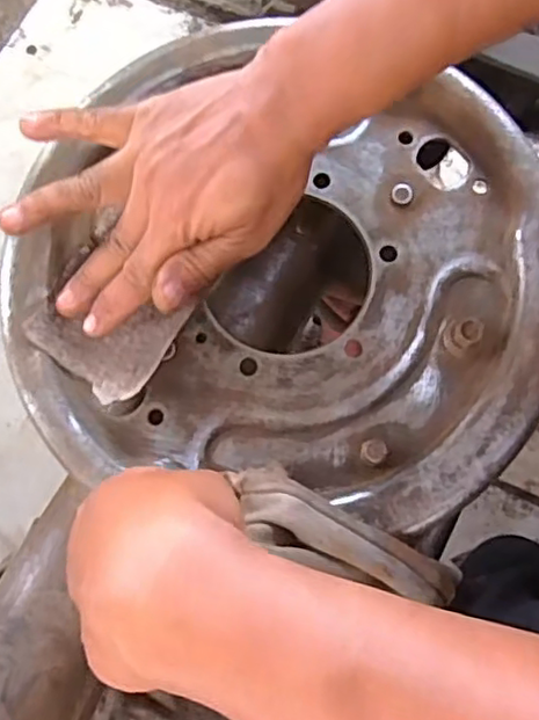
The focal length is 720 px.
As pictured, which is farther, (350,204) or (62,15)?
(62,15)

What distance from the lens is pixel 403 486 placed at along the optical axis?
1.181ft

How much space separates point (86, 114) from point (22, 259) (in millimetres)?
84

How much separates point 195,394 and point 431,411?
12.6cm

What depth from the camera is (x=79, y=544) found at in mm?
290

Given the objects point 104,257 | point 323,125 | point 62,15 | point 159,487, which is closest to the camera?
point 159,487

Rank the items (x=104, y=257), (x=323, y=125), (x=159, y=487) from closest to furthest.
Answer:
(x=159, y=487) → (x=323, y=125) → (x=104, y=257)

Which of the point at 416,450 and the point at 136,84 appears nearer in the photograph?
the point at 416,450

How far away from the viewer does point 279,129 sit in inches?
13.52

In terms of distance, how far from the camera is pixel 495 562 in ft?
1.861

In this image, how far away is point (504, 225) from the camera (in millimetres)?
392

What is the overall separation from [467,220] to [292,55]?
134 millimetres

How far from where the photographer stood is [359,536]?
13.52 inches

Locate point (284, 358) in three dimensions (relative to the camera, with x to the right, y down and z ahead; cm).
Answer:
(0.8, -0.1, 38.8)

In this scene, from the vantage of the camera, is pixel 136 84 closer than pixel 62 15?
Yes

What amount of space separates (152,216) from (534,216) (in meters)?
0.203

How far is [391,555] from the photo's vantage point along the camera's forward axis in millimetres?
346

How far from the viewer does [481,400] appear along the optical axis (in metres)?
0.366

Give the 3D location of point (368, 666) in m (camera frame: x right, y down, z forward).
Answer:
(0.029, 0.089, 0.210)

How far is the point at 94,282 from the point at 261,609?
0.218m

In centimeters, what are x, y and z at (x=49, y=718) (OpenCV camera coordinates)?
(-10.9, 17.7, 36.6)

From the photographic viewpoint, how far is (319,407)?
38.1cm

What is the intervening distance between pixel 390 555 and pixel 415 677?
137 mm
